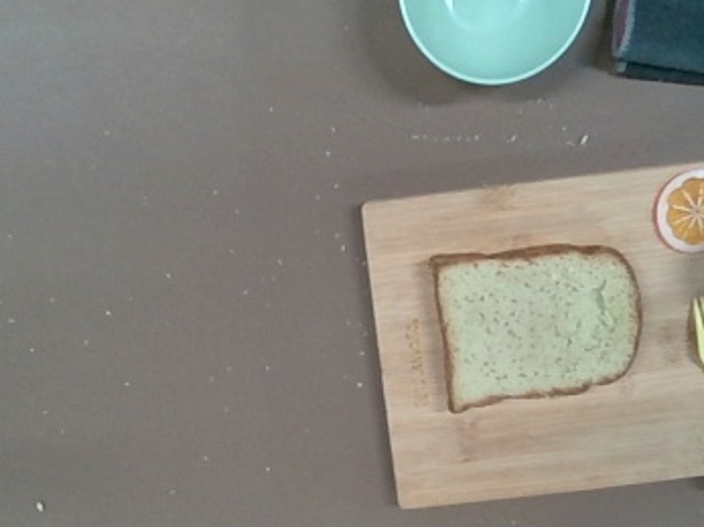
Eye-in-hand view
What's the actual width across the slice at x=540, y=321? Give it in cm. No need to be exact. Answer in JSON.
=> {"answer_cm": 14}
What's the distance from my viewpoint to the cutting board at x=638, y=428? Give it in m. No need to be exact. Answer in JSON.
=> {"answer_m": 0.59}
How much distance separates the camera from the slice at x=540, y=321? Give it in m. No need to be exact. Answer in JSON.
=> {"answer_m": 0.55}
